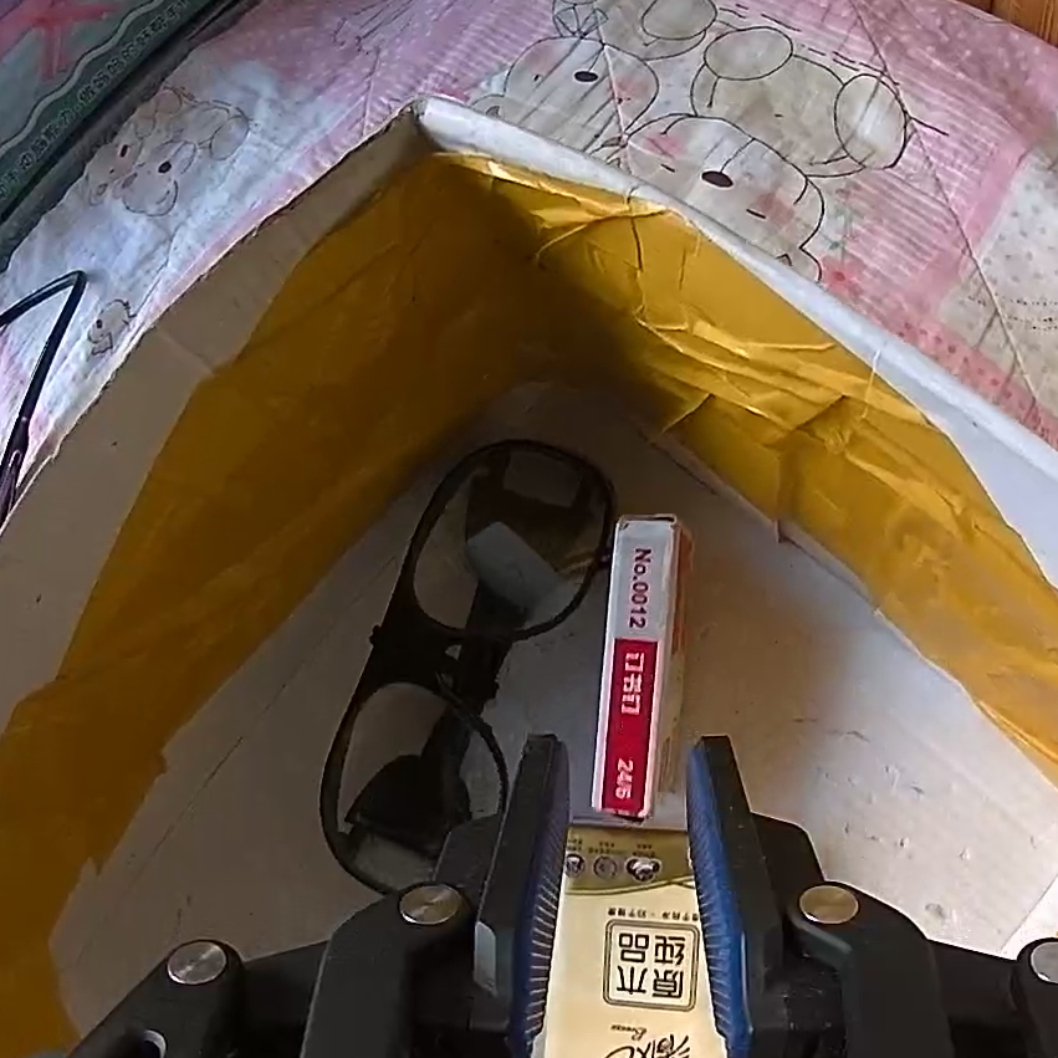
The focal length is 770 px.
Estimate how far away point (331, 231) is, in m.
0.142
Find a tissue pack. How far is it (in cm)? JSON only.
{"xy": [637, 975], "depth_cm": 16.6}
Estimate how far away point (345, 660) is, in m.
0.225
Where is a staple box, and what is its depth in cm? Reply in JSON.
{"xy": [639, 664], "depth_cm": 17.0}
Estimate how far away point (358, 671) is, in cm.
22.4
